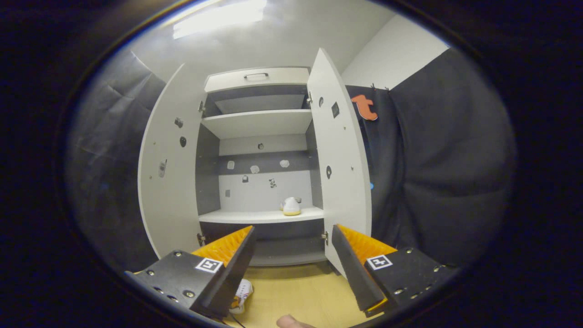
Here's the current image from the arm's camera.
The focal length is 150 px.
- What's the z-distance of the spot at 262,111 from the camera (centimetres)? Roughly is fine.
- I'd say 57 centimetres.
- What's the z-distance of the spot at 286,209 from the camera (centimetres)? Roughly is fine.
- I'd say 51 centimetres.
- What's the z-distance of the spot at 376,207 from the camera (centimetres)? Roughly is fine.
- I'd say 85 centimetres.
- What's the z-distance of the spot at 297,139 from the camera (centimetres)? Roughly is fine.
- I'd say 84 centimetres.
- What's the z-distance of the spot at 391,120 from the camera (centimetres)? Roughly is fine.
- I'd say 93 centimetres.
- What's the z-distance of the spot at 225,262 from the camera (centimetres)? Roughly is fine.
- I'd say 7 centimetres.
